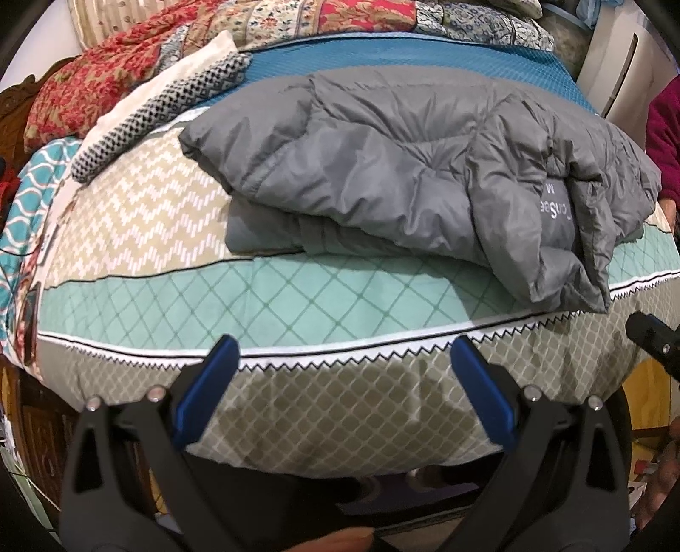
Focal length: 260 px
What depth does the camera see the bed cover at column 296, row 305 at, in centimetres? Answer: 19.4 cm
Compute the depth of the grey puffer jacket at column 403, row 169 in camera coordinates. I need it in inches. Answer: 5.9 in
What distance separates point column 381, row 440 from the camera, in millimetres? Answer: 148 mm
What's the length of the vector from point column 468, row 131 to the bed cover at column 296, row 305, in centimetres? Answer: 18.0 cm
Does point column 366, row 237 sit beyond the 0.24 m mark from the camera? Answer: no
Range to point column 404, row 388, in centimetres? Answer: 15.6 cm
